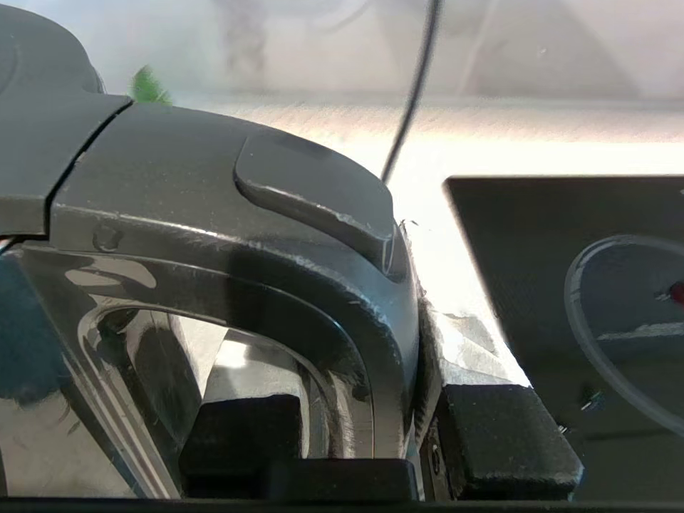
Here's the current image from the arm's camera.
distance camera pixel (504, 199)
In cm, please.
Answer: 47.2 centimeters
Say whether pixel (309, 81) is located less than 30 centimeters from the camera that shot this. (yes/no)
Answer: no
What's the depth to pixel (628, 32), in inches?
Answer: 19.0 inches
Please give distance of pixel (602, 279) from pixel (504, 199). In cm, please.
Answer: 11.4 centimeters
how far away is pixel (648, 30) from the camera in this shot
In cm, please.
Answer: 48.4 centimeters
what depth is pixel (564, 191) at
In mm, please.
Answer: 492 millimeters
